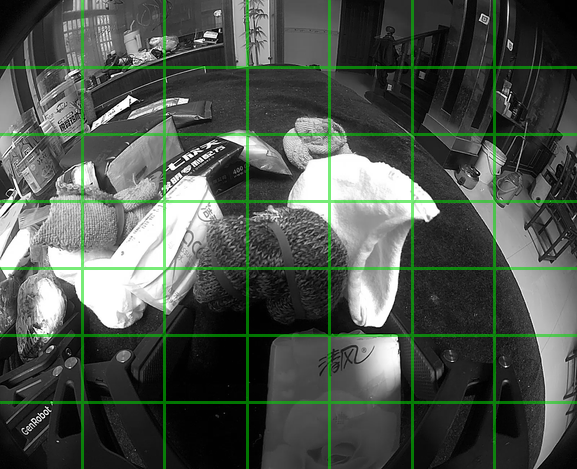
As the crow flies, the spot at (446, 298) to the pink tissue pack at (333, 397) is ten centimetres.
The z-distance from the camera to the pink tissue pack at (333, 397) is seven centimetres.
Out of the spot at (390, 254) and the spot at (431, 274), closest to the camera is the spot at (390, 254).
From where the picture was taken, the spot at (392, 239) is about seven centimetres away.
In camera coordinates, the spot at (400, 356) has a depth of eight centimetres.
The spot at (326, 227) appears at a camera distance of nine centimetres.
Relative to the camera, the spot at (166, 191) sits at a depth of thirteen centimetres.
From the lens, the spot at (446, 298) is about eleven centimetres away.
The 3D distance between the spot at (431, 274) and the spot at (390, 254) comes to seven centimetres.
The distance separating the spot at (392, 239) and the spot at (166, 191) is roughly thirteen centimetres.
